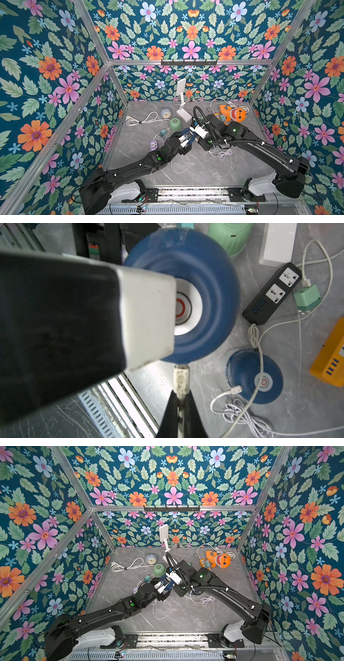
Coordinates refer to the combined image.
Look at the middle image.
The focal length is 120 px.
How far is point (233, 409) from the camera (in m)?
0.305
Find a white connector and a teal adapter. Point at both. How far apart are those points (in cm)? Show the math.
White connector: at (236, 389), depth ~ 20.6 cm
Teal adapter: at (307, 297), depth ~ 28.1 cm
Gap across the image ~ 26.2 cm
Depth gap = 28.1 - 20.6 = 7.5 cm
Total distance = sqrt(gap across the image**2 + depth gap**2) = sqrt(26.2**2 + 7.5**2) = 27.3 cm
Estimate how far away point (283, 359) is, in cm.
30.7
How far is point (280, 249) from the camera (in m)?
0.302
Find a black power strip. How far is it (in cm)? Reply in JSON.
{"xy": [272, 293], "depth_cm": 28.9}
